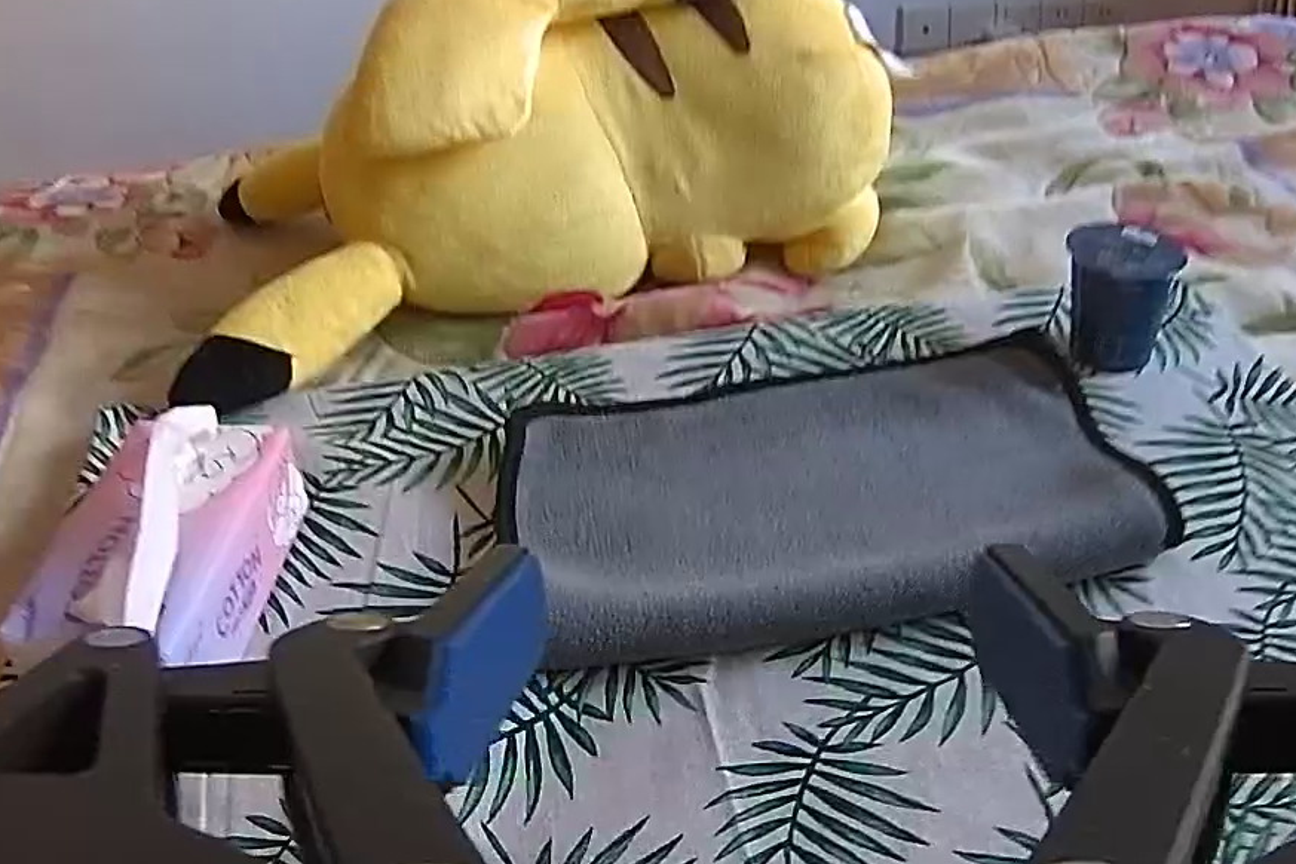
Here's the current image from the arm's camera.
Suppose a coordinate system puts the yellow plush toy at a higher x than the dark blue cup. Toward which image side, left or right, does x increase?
left
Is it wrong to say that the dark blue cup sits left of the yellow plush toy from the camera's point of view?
yes
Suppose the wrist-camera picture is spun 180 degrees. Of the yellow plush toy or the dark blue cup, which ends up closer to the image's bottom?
the yellow plush toy
